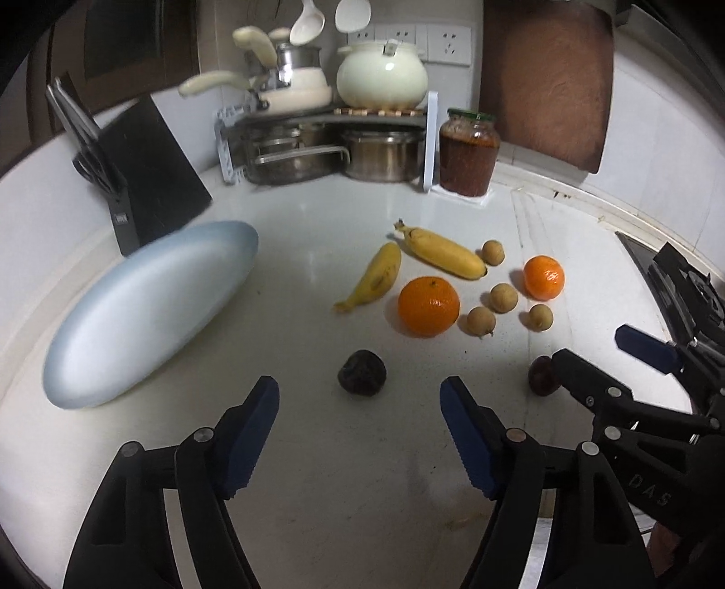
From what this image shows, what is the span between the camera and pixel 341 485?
134 mm

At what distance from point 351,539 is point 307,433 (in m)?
0.072

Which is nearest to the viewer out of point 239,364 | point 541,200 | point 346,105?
point 239,364

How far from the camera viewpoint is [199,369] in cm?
18.9

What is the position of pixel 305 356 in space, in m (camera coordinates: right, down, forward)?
(-0.039, 0.036, 0.201)

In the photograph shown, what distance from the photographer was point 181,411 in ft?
0.532

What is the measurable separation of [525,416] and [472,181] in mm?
371

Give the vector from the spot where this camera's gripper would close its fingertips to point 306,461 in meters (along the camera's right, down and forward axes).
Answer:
(-0.031, 0.056, 0.014)

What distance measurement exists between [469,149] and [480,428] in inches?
16.35

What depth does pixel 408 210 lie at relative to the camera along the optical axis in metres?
0.373

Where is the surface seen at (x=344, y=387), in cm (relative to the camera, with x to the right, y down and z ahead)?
(-0.9, 4.9, 16.9)

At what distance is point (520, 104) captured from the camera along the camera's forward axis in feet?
1.130

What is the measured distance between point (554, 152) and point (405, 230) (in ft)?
1.301

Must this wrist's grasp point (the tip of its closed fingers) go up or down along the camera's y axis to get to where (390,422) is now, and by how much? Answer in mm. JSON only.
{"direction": "down", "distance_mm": 37}

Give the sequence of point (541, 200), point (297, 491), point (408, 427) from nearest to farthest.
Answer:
point (297, 491) < point (408, 427) < point (541, 200)

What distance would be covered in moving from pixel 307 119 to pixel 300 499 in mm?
483

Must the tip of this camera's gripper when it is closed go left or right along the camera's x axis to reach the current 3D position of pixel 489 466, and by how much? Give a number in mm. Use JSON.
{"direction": "right", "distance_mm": 35}

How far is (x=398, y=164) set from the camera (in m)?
0.430

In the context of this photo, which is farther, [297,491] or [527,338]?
[527,338]

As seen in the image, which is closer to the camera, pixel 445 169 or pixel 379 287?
pixel 379 287

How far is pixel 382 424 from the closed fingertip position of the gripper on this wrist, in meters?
0.051

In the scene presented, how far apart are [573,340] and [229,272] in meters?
0.347

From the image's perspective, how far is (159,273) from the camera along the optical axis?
0.280 m

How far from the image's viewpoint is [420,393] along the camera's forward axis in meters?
0.177

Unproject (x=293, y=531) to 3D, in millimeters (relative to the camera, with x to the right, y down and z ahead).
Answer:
(-36, 122, 113)

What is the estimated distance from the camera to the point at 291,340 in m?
0.211

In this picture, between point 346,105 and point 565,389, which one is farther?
point 346,105
